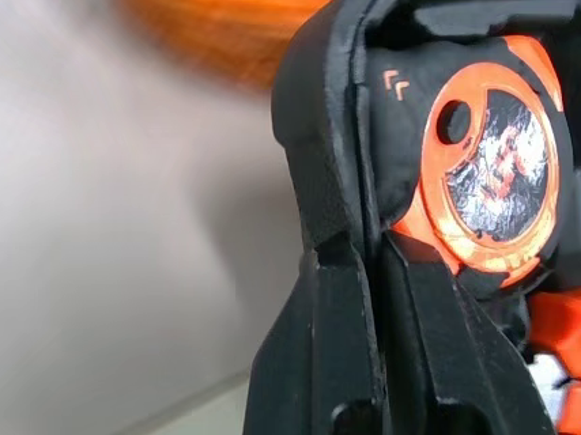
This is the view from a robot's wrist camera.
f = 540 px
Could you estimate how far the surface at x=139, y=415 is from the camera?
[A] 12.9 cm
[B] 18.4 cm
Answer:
[B]
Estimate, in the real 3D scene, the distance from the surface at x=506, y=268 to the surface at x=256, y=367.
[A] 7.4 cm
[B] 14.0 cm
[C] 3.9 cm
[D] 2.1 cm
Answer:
[A]
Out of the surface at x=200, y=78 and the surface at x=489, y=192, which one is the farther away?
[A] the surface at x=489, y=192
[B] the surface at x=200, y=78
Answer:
[B]
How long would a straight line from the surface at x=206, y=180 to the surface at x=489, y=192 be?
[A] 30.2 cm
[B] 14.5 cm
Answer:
[B]
